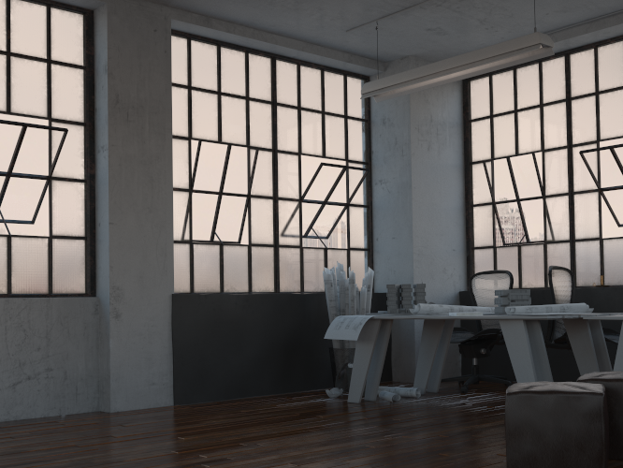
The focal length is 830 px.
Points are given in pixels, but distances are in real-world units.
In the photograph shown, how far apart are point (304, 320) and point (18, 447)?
10.6 feet

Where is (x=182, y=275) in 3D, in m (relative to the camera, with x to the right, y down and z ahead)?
(-1.10, 0.36, 7.18)

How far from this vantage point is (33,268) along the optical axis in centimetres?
636

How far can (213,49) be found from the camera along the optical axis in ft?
24.8

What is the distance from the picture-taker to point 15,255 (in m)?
6.28

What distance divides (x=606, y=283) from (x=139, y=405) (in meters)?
4.24

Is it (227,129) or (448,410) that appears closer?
(448,410)

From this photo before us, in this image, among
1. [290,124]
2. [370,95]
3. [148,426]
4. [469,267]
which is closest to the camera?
[148,426]

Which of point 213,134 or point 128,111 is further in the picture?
point 213,134

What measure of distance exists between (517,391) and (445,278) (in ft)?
15.8

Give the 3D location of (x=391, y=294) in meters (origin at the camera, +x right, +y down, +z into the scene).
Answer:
(0.67, 0.50, 6.86)

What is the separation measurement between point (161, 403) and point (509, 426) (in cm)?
368

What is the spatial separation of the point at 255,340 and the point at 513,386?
3.71m

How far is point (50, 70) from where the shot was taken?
6.57m

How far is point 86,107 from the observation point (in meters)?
6.72

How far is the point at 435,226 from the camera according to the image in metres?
8.41

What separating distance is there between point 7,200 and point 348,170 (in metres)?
3.16

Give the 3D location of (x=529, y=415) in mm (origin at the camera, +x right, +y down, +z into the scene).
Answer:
(980, 812, 3639)

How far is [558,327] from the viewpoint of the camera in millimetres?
6761

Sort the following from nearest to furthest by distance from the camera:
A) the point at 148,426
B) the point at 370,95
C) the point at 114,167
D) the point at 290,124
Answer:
1. the point at 148,426
2. the point at 114,167
3. the point at 370,95
4. the point at 290,124

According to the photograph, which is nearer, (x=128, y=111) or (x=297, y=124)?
(x=128, y=111)

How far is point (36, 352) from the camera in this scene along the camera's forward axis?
6.24 metres

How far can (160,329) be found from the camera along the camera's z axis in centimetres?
671
